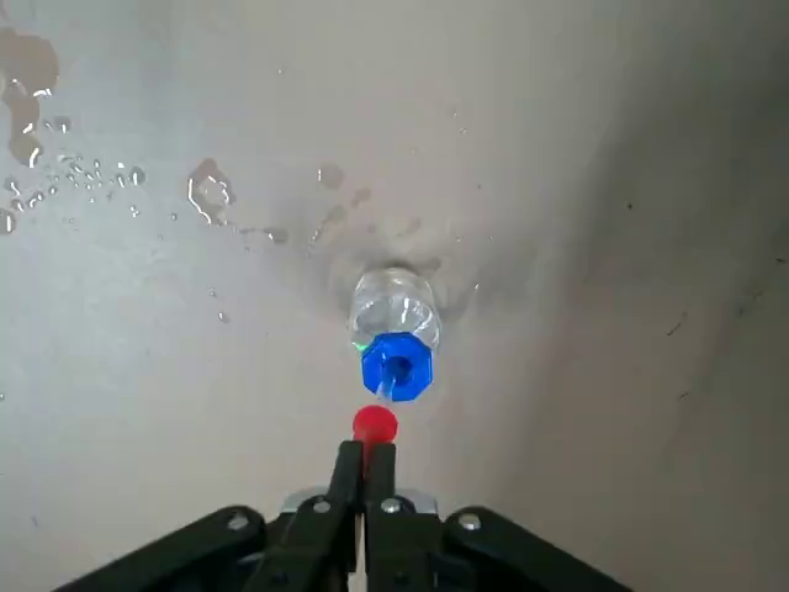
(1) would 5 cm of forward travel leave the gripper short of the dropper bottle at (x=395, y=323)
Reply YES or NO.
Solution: YES
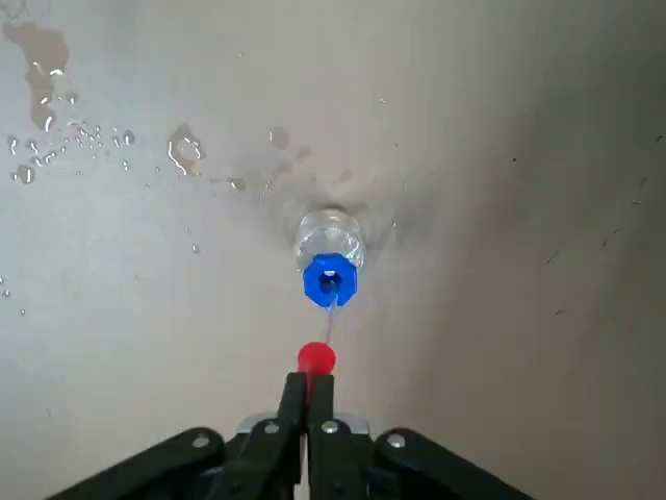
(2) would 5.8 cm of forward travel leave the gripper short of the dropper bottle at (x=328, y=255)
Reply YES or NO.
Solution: YES
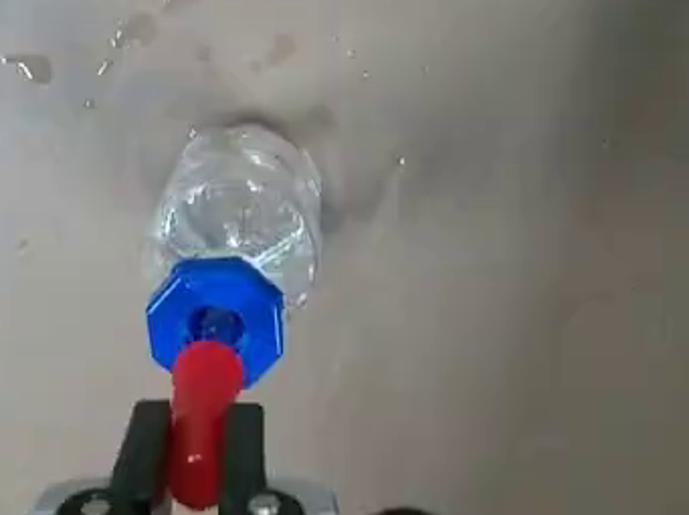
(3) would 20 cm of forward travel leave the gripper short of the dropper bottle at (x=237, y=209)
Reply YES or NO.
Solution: NO
